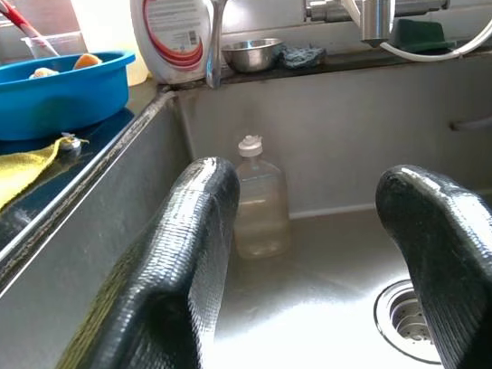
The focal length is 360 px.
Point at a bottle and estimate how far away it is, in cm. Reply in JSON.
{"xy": [259, 205], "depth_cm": 48.5}
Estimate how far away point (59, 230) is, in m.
0.20
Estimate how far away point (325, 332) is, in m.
0.40
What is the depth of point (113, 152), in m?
0.29
